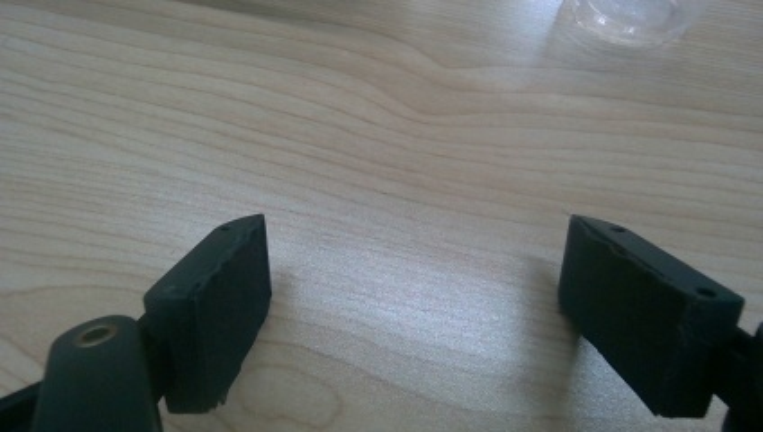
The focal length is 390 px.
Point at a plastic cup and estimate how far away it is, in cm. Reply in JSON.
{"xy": [637, 22], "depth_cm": 15.6}
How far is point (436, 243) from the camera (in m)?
0.111
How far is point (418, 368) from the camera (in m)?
0.095
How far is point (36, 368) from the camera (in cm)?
9.5
